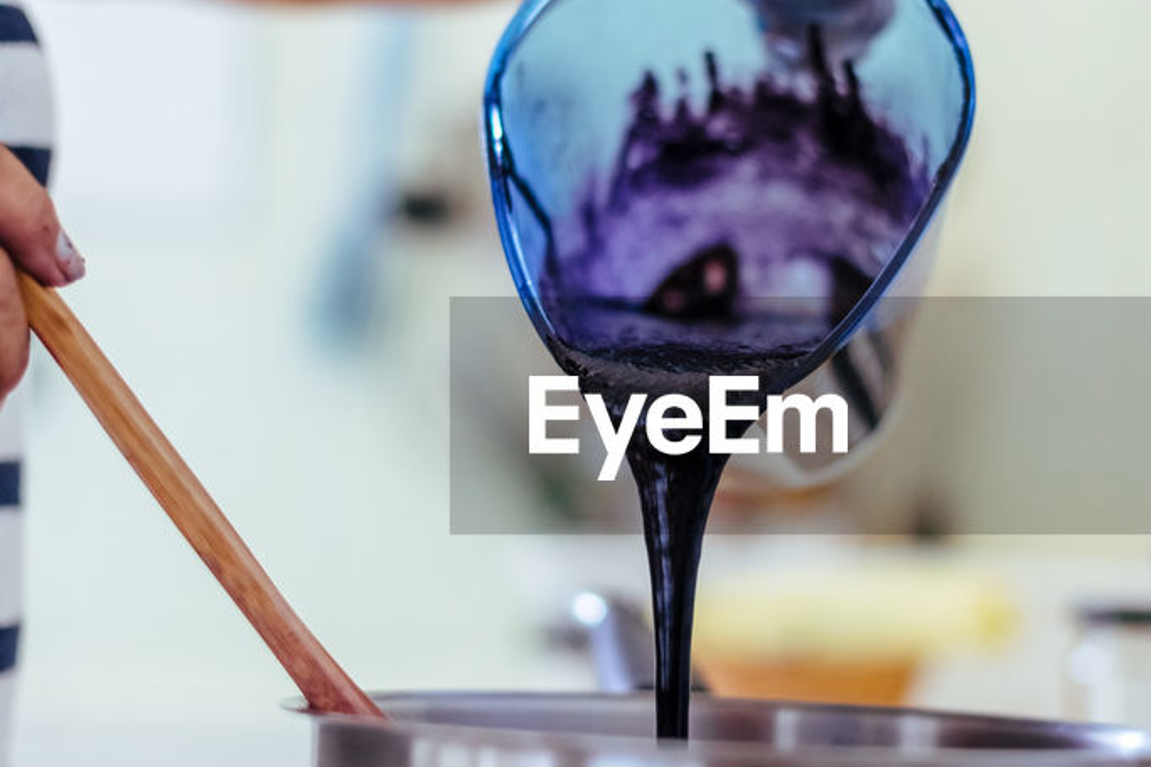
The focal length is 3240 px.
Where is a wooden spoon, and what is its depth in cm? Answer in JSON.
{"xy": [191, 506], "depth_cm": 75.4}
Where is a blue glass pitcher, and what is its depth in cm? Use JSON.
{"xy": [730, 128], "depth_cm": 94.4}
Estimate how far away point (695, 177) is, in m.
0.95
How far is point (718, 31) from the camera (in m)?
0.93
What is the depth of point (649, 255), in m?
0.94
